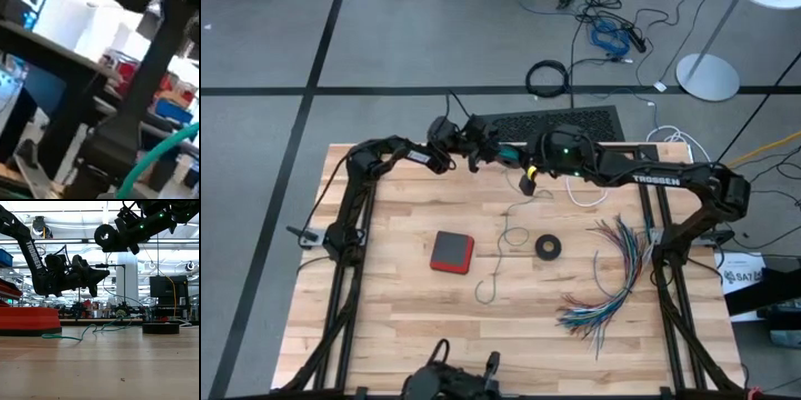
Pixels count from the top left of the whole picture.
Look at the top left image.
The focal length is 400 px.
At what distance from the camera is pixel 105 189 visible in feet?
1.94

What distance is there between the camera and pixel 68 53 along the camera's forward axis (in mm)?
910

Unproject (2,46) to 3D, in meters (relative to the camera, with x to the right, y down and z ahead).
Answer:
(-0.214, -0.114, 0.877)

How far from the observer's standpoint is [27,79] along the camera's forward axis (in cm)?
136.8

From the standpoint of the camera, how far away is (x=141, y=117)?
58.2 centimetres

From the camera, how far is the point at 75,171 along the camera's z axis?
608mm

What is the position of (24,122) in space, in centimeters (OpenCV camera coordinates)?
(-26.1, 8.2, 136.8)

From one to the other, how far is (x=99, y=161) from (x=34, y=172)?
14.3 cm

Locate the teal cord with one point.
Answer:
(138, 174)

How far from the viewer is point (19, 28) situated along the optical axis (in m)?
0.87

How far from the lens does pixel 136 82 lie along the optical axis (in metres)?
0.58

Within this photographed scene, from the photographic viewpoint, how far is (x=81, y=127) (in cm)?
93.9
